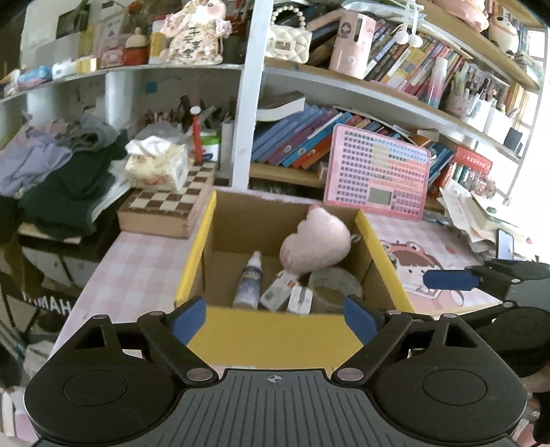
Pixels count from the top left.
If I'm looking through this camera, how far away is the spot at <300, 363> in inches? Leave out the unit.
10.9
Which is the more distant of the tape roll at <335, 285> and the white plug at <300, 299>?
tape roll
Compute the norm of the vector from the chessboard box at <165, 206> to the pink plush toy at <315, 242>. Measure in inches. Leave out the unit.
10.9
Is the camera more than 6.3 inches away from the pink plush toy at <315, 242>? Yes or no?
Yes
